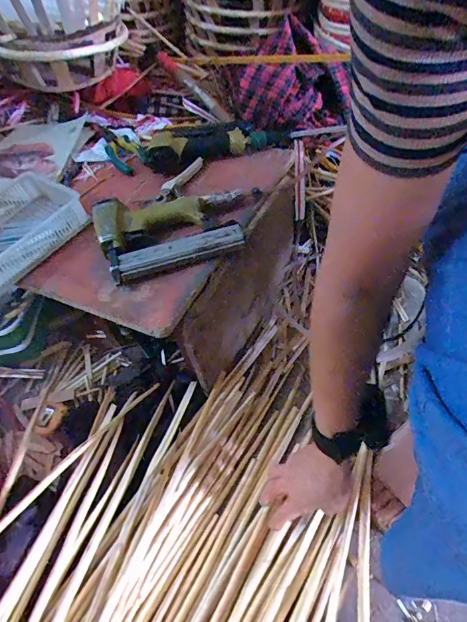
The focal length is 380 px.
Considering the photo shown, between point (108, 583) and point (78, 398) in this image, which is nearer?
point (108, 583)

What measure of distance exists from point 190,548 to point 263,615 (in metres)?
0.12

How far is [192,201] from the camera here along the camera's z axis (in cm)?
59.0

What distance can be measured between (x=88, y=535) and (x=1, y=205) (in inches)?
22.24

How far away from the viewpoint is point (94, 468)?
0.55 metres

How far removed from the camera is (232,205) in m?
0.60

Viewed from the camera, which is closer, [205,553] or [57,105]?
[205,553]

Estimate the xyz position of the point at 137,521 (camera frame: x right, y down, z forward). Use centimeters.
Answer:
(-13.0, 28.4, 51.6)

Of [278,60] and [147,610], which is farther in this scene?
[278,60]

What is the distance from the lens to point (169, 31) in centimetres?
103.0

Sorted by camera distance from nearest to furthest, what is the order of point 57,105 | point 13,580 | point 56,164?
point 13,580
point 56,164
point 57,105

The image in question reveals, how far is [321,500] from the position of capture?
0.45 m

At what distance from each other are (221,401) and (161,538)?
0.20 m

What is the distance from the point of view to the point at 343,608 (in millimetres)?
484

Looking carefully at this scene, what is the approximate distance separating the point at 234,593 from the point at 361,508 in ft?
0.66

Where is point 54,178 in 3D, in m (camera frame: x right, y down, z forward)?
(-0.334, -0.248, 0.723)

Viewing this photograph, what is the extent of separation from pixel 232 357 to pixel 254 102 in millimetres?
498

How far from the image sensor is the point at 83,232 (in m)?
0.62

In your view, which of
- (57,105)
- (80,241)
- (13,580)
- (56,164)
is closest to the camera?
(13,580)

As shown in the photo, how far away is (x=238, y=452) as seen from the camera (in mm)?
601

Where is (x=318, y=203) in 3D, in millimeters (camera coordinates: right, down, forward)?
(176, -223, 795)

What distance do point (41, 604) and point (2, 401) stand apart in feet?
1.22

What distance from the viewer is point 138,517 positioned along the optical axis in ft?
1.70
